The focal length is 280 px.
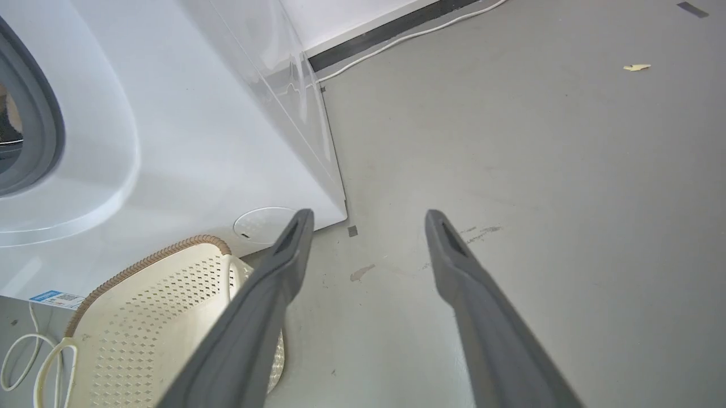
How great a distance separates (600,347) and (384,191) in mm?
380

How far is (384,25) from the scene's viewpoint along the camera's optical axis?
2.430ft

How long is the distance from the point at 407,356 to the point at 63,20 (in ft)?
1.62

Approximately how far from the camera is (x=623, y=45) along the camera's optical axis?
1.722ft

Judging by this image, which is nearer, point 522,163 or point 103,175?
point 103,175

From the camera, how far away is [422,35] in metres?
0.74

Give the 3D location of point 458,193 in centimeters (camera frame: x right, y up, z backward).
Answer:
(17.2, 1.3, -48.4)

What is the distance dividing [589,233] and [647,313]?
4.59 inches

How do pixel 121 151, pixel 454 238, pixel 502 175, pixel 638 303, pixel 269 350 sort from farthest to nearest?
pixel 502 175, pixel 638 303, pixel 121 151, pixel 454 238, pixel 269 350

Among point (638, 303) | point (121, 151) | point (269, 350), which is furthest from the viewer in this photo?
point (638, 303)

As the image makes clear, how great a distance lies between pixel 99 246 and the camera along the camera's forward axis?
1.295 ft

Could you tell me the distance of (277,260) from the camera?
8.4cm

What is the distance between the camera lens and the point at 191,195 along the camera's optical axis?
0.35m

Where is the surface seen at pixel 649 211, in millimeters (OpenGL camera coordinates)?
(411, -15, -374)

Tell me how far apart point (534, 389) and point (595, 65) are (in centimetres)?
70.4

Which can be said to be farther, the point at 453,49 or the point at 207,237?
the point at 453,49

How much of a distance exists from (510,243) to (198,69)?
44.5cm

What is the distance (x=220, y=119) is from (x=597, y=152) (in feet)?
1.82

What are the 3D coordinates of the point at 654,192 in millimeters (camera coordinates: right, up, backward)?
(430, 12, -384)

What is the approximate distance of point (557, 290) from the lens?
0.37 metres

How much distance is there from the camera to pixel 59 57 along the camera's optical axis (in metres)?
0.22

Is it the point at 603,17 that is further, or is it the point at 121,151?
the point at 603,17

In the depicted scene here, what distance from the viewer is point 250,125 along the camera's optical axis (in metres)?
0.29
